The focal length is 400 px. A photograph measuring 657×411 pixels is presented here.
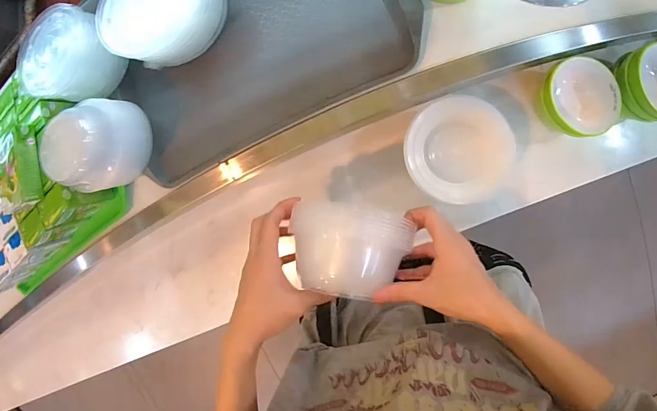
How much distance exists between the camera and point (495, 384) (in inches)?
13.61

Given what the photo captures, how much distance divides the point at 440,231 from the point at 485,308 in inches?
3.57

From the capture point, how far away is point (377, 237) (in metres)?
0.407

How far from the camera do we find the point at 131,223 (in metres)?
0.710

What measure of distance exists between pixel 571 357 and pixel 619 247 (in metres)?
1.424

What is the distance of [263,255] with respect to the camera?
41.2cm

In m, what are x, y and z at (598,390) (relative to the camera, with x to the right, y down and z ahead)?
(0.278, 0.185, 0.309)

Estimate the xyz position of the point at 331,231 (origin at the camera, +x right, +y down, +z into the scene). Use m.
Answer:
(0.003, 0.027, 0.414)

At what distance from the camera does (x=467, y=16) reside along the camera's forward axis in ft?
1.409

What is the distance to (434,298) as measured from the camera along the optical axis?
0.378 metres

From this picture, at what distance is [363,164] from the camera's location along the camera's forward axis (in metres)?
0.607

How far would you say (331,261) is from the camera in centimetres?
40.8

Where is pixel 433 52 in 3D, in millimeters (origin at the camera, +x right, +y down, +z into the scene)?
(118, -186, 439)

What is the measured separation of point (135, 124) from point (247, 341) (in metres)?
0.293

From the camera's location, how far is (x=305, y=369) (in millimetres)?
427

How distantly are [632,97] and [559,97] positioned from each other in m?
0.111

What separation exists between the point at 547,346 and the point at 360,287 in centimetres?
20.3

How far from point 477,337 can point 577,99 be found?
367 mm
